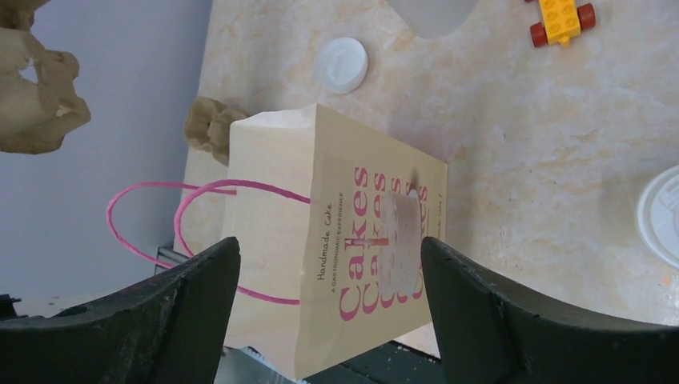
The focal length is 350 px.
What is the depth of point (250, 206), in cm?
30.8
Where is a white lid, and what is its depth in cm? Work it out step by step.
Pixel: (340, 67)
Edge pixels: (322, 84), (361, 45)
Size in pixels = √((361 - 322)² + (84 - 45)²) = 55 px
Real size ≈ 8.9 cm
Depth = focal length × real size / size in pixels = 350 × 8.9 / 55 = 56.6 cm
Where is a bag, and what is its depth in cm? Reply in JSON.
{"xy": [331, 250], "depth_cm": 27.5}
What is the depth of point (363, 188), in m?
0.31
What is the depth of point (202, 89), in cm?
85.4
